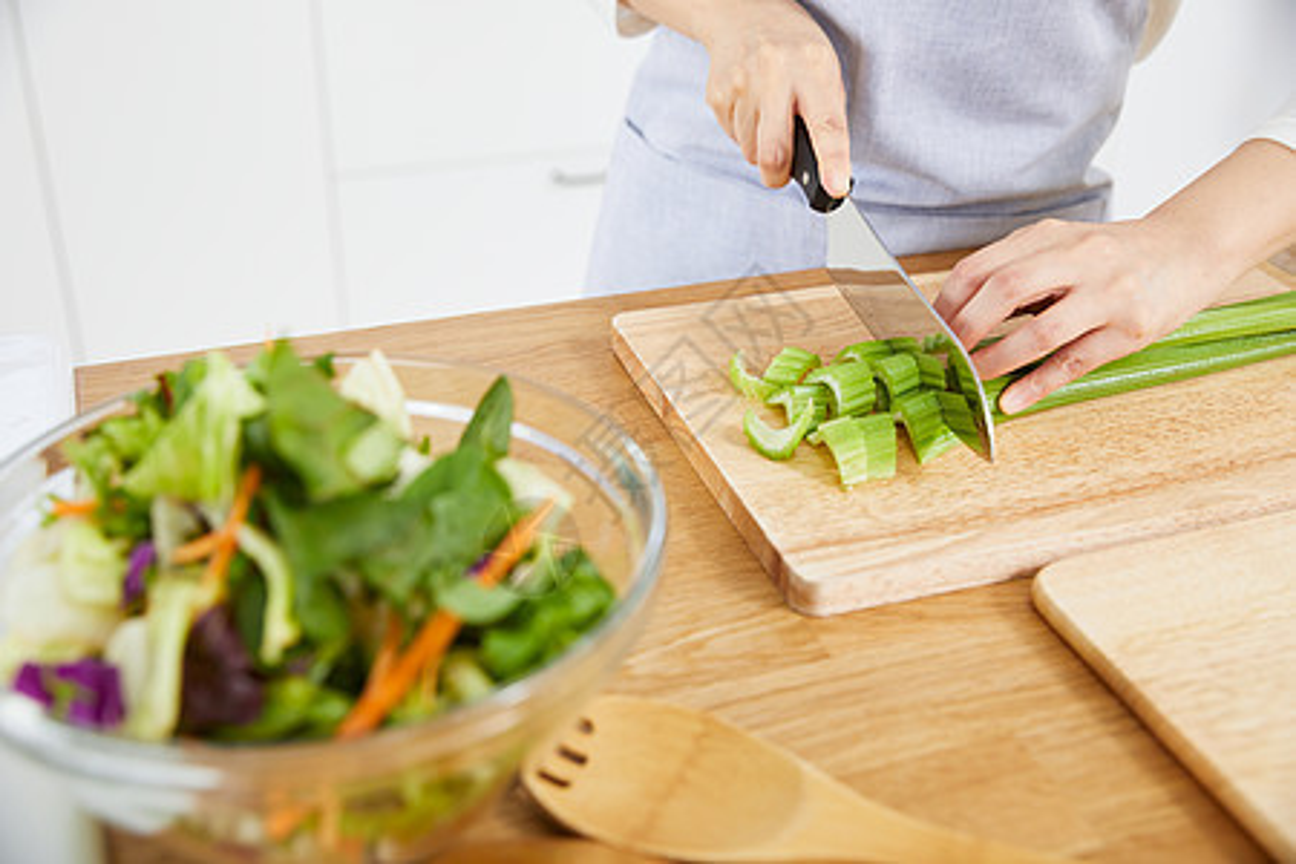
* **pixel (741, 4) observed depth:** 1204 mm
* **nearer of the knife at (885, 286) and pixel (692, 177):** The knife at (885, 286)
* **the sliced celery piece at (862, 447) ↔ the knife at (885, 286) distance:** 130 mm
